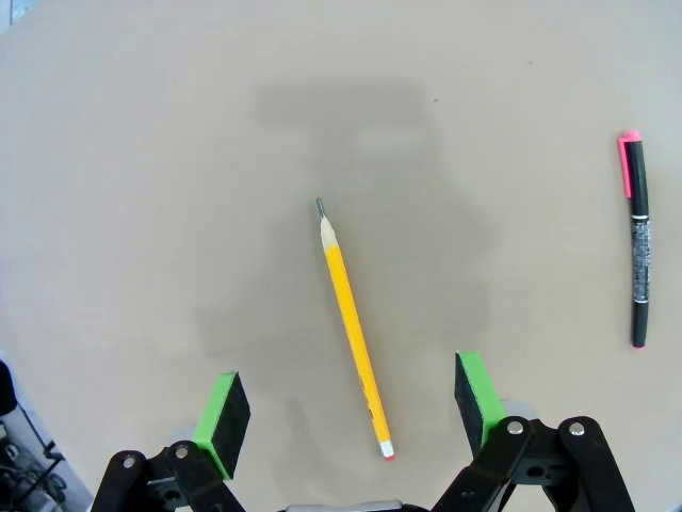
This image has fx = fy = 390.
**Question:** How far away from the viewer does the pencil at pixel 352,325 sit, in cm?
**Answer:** That's 19.4 centimeters.

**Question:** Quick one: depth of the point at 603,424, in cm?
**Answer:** Its depth is about 21.7 centimeters.

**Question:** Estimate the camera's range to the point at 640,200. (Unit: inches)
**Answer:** Around 6.7 inches.

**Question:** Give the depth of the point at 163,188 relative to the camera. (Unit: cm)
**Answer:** Looks like 18.7 centimeters.

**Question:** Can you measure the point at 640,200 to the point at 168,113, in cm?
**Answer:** About 26.1 centimeters, straight-line.

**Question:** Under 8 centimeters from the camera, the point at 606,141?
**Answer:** No.

